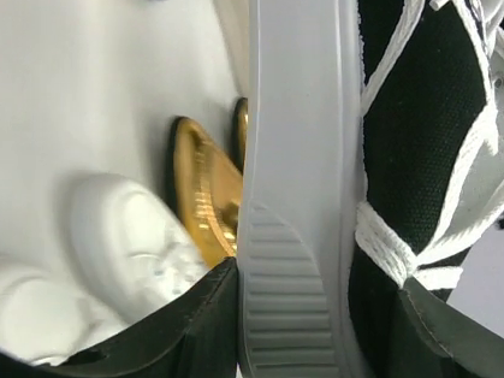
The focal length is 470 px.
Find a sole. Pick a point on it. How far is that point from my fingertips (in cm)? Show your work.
Where the fingertips would meet: at (309, 269), depth ≈ 14.9 cm
Sole: at (304, 365), depth ≈ 12.5 cm
Forward = object depth - fingertip depth = 12.5 - 14.9 = -2.4 cm
Right of the fingertips ≈ -0.1 cm
Down from the fingertips ≈ 2.2 cm
Straight-line distance = √(forward² + right² + down²) = √((-2.4)² + (-0.1)² + 2.2²) = 3.3 cm
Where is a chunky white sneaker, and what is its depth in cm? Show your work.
Location: (138, 257)
Opposite edges: (84, 274), (169, 210)
Size in pixels = √((169 - 84)² + (274 - 210)²) = 106 px
True size ≈ 7.8 cm
Depth = focal length × true size / size in pixels = 470 × 7.8 / 106 = 34.6 cm
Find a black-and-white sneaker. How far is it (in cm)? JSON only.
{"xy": [462, 112], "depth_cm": 12.8}
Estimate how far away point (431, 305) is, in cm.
10.1
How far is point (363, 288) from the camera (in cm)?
12.4
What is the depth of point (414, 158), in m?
0.126
